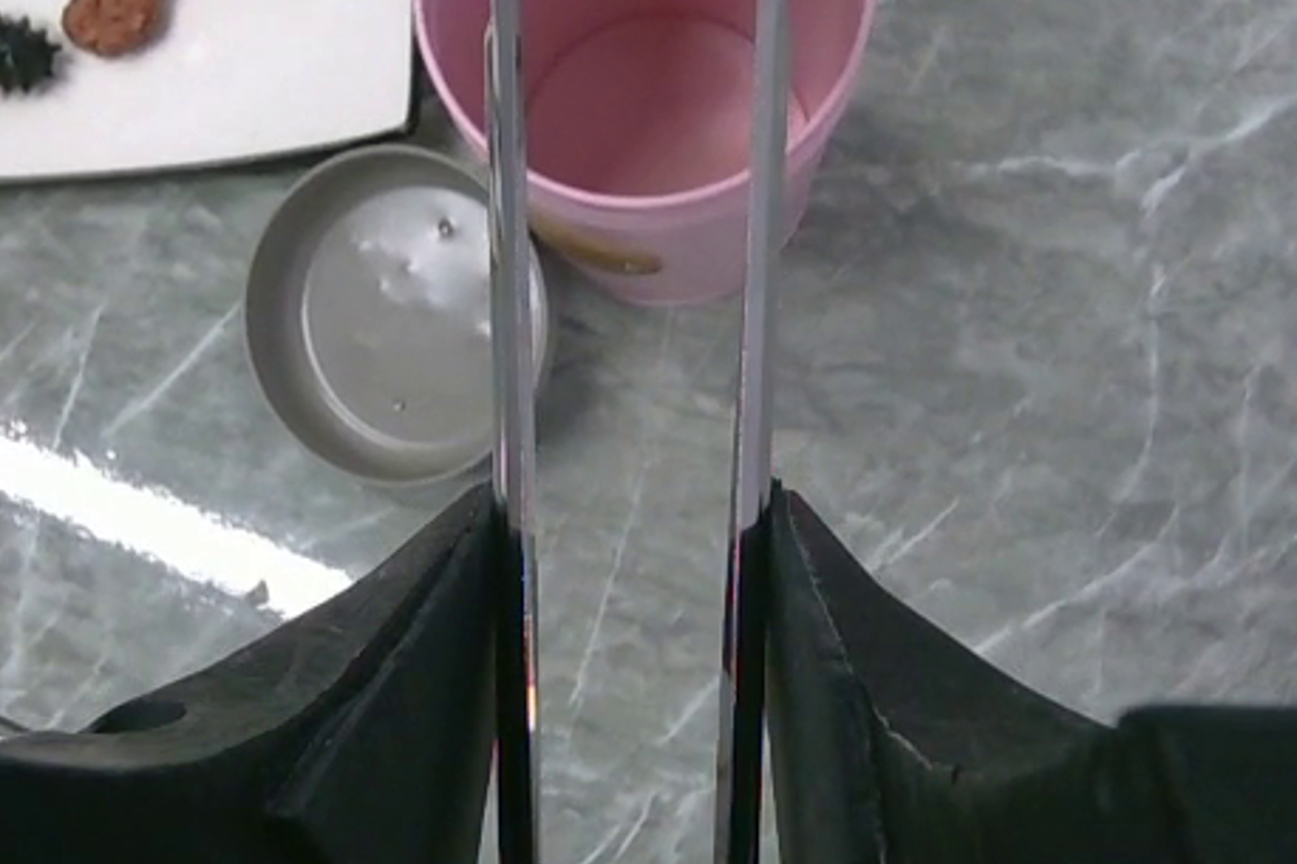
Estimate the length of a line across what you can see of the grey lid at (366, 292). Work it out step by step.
Physical size ≈ 11.2 cm
Edges: (363, 152), (372, 480)
Size in pixels = sqrt((372 - 363)^2 + (480 - 152)^2) = 328 px
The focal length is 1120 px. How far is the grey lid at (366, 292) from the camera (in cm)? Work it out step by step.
Depth = focal length * physical size / size in pixels = 1120 * 11.2 / 328 = 38.2 cm
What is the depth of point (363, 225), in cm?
39.2
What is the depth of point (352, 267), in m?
0.40
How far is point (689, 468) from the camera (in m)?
0.39
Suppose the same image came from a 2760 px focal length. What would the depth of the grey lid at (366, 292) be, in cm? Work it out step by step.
Depth = focal length * physical size / size in pixels = 2760 * 11.2 / 328 = 94.2 cm
